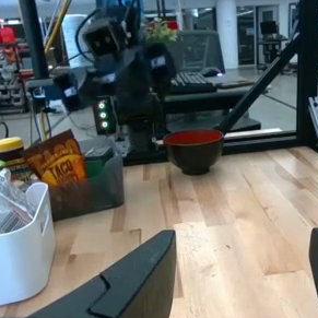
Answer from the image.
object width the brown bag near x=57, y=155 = 6.8 centimetres
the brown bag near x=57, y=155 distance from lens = 50.5 centimetres
